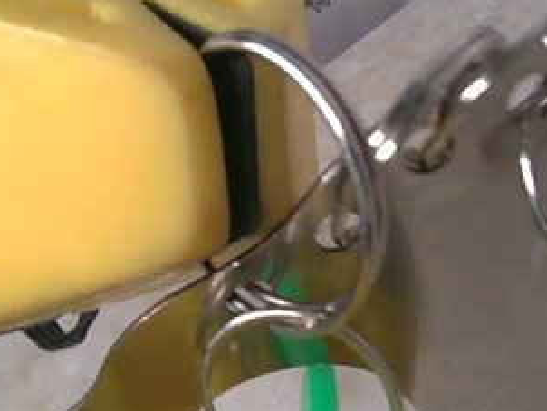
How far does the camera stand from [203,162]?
53 millimetres

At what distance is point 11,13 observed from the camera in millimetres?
54

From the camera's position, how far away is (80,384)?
1.754 feet

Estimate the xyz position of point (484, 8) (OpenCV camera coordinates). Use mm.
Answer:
(206, -192, 695)

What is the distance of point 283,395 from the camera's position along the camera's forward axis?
1.394ft

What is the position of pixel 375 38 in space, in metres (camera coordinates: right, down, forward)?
(0.109, -0.176, 0.762)

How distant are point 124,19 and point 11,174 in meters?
0.015

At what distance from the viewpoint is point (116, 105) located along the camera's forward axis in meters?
0.052

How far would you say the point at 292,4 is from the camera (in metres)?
0.071

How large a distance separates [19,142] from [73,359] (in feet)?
1.791

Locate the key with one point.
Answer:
[312,402]

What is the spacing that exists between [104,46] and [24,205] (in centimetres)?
1.4

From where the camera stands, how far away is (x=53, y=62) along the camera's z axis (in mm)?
53

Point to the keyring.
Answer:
(370, 219)

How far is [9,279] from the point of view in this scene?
58mm
